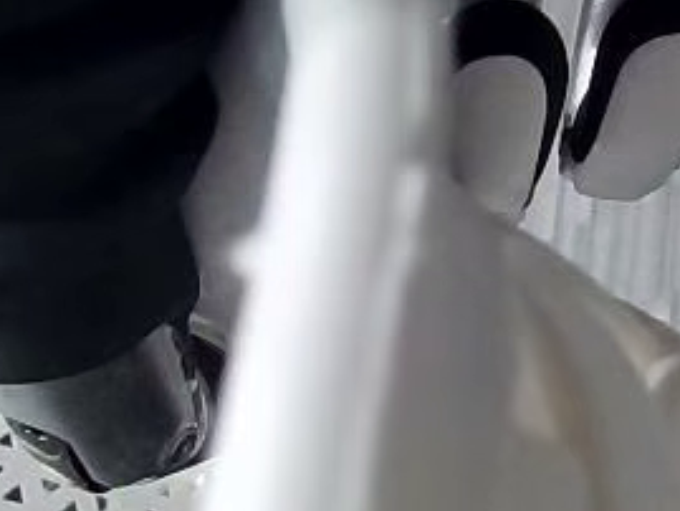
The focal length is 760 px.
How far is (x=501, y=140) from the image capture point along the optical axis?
0.417ft

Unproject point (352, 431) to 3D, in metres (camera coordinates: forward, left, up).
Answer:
(0.050, -0.001, -0.012)

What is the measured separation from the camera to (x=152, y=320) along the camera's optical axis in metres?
0.073

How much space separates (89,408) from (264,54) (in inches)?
1.64

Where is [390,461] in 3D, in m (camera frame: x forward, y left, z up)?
(0.049, -0.003, -0.014)

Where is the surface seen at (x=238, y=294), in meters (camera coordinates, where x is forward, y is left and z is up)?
(0.074, 0.010, -0.004)

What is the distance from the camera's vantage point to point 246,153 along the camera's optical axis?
63 mm

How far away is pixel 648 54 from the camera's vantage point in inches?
4.70

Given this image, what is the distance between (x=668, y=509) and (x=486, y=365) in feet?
0.070

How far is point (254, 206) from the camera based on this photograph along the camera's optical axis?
0.066 meters

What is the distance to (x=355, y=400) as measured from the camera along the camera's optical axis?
0.165ft

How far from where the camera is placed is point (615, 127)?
0.130 meters

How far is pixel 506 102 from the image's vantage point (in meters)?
0.123

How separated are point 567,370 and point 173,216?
34 mm

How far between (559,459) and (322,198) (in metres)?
0.027

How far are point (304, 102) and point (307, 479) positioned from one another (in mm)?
28

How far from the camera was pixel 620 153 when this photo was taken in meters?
0.133

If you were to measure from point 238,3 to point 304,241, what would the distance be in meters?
0.018
